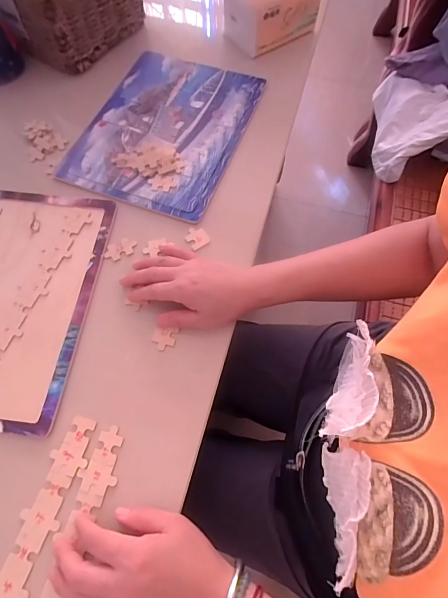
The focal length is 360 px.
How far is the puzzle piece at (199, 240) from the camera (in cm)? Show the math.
Edges: (189, 228), (203, 246)
Real size ≈ 3.0 cm
Size in the image = sqrt((203 - 189)^2 + (246 - 228)^2) = 23 px
Distance from the camera = focal length * real size / size in the image = 360 * 3.0 / 23 = 47.0 cm
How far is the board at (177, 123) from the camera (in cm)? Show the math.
Edges: (195, 62), (126, 203)
Real size ≈ 23.0 cm
Size in the image = sqrt((195 - 126)^2 + (203 - 62)^2) = 157 px
Distance from the camera = focal length * real size / size in the image = 360 * 23.0 / 157 = 52.7 cm
